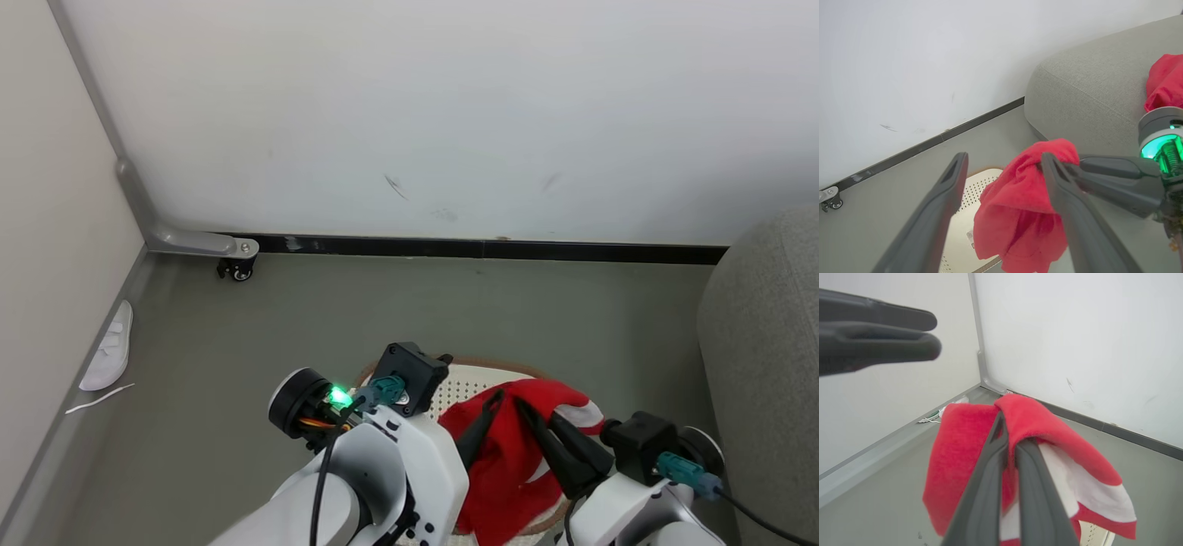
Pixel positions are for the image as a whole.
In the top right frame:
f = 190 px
<question>The grey seat located at (1089,87): less than 300 millimeters from camera? Return a boolean.</question>
<answer>false</answer>
<question>Depth to point (1006,99), please. I need it in mm. No need to be exact.</question>
<answer>Approximately 926 millimeters.</answer>
<question>Point (1083,119) and point (893,186): which is further from the camera?</question>
<answer>The more distant is point (893,186).</answer>
<question>What depth would a depth sensor at the camera report for point (994,73) in mm? No need to be exact.</question>
<answer>Looks like 786 millimeters.</answer>
